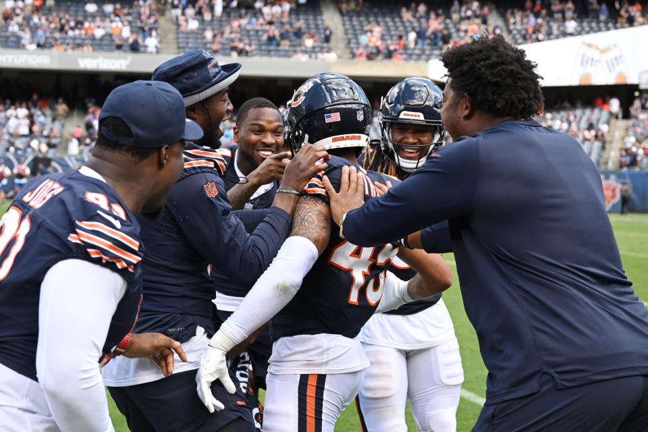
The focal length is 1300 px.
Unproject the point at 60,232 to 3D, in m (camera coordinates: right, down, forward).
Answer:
(-0.77, 0.05, 3.80)

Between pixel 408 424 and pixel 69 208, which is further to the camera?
pixel 408 424

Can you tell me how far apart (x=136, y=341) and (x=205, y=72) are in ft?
4.76

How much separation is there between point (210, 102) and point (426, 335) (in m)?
2.41

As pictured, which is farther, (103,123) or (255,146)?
(255,146)

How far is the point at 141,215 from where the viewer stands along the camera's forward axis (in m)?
5.25

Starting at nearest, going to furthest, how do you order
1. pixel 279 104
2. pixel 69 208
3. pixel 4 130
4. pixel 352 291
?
pixel 69 208, pixel 352 291, pixel 4 130, pixel 279 104

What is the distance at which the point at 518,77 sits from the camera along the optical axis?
4867 mm

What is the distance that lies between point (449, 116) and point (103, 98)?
5557 centimetres

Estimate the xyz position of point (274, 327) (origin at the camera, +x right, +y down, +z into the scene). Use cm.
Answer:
(-22, 50, 587)

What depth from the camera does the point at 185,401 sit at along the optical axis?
540 cm

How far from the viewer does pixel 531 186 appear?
14.6ft

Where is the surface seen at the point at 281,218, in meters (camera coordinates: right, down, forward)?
(-0.18, 0.01, 5.56)

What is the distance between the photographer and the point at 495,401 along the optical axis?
450 cm

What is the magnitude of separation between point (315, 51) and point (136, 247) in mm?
57347

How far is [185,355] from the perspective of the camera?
5.46 m

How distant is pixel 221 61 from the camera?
55781mm

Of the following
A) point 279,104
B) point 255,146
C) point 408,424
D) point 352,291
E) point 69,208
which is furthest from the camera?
point 279,104

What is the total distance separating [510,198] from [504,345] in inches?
20.2

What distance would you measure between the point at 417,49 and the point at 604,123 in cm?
1224

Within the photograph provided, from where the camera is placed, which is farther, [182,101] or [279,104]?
[279,104]

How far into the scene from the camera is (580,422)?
4211 millimetres

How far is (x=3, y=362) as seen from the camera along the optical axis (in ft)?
13.4
